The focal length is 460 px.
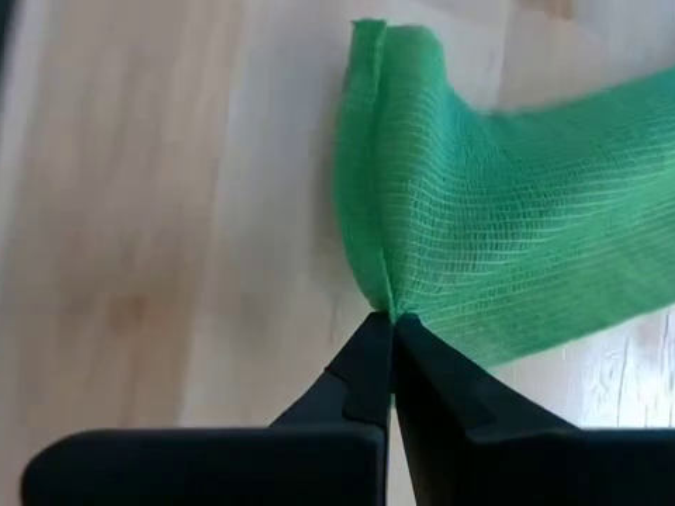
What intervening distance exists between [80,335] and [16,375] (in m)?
0.017

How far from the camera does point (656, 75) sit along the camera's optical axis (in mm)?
169

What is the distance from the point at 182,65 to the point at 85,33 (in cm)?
2.5

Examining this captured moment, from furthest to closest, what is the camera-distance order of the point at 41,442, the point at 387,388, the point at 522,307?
the point at 522,307 > the point at 41,442 > the point at 387,388

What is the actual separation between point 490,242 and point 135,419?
0.111 meters

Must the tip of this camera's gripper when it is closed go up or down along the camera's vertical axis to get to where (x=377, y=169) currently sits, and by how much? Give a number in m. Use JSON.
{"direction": "up", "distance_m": 0.043}

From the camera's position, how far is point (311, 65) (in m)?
0.136

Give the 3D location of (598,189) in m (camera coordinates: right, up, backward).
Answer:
(0.085, 0.021, -0.146)

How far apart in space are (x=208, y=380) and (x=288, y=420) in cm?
7.1

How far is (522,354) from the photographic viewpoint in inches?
5.85

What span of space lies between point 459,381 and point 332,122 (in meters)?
0.091

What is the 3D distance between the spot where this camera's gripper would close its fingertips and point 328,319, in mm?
29

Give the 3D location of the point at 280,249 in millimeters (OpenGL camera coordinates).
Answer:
(-16, 1, -131)

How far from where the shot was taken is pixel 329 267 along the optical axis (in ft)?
0.441

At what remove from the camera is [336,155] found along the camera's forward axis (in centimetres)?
13.4

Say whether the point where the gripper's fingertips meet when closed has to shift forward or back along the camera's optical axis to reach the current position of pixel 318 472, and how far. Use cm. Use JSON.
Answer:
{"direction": "back", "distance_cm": 7.3}

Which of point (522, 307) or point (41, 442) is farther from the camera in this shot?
point (522, 307)

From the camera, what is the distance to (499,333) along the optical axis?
146mm

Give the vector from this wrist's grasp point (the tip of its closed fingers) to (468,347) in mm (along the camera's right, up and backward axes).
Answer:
(28, -11, -34)

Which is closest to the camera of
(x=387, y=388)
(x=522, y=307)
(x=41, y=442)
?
(x=387, y=388)

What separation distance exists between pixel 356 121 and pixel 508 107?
5.8 centimetres

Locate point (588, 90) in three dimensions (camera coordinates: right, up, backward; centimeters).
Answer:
(9.2, 6.0, -16.4)

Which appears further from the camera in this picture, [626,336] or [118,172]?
[626,336]

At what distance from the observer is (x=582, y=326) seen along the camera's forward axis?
15.5 cm

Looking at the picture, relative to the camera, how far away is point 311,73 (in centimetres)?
13.6

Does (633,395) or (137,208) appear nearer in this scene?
(137,208)

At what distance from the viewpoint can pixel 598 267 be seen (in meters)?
0.156
